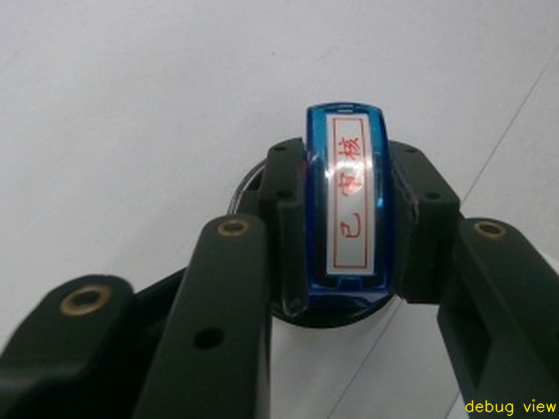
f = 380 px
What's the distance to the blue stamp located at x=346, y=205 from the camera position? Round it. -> 4 inches
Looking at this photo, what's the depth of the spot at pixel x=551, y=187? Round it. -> 6 inches
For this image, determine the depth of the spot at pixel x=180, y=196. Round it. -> 6 inches
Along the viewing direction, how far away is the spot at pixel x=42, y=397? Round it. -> 2 inches
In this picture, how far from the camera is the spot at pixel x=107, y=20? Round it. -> 7 inches
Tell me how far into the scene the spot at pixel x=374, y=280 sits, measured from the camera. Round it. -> 4 inches
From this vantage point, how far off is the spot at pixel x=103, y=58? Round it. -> 7 inches
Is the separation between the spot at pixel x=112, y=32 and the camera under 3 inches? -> No
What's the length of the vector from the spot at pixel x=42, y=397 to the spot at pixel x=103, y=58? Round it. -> 6 inches
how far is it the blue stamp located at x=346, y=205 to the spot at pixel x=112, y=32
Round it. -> 6 inches
